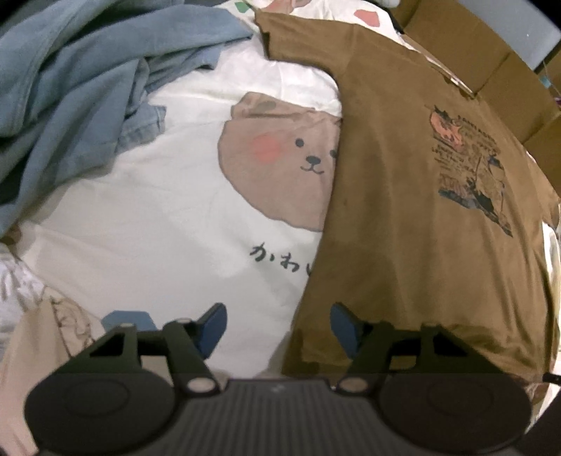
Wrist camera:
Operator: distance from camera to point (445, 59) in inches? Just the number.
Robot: 18.0
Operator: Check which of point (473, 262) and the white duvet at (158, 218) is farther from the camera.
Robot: point (473, 262)
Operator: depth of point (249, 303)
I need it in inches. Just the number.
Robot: 8.5
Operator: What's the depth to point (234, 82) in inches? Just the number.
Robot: 11.6
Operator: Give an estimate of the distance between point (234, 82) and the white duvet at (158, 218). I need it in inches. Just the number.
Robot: 8.2
